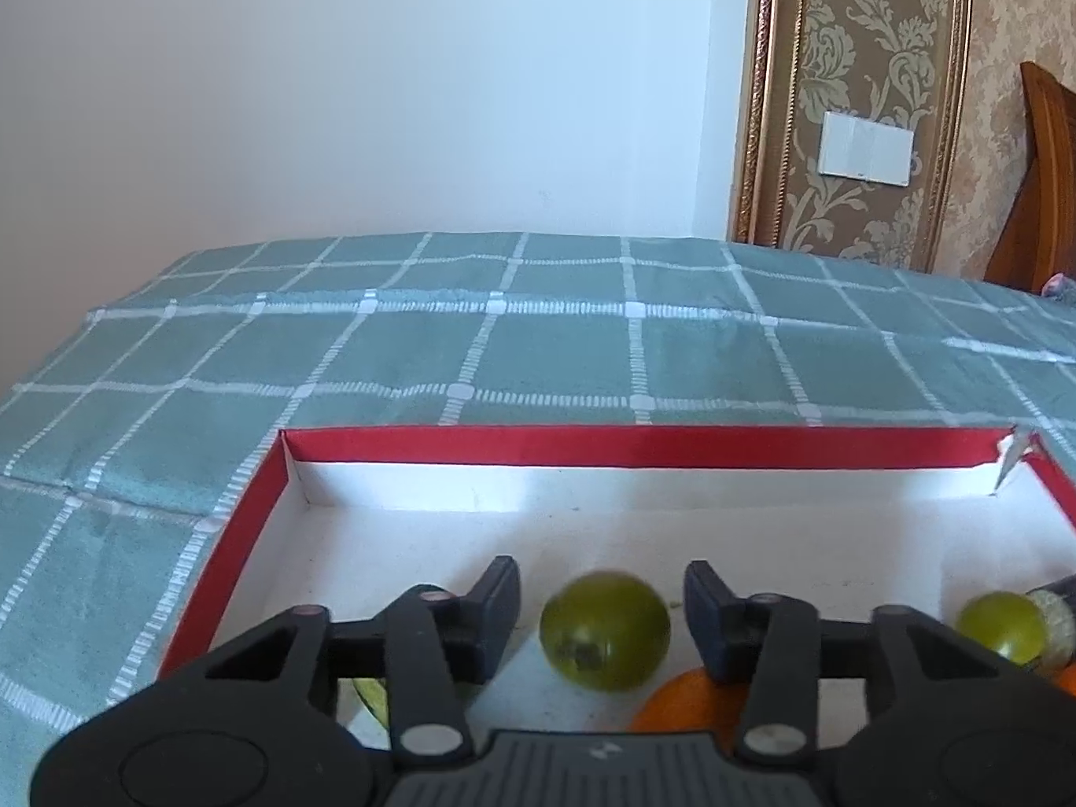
How wide does the green round fruit measure? Spell it out. -> Four centimetres
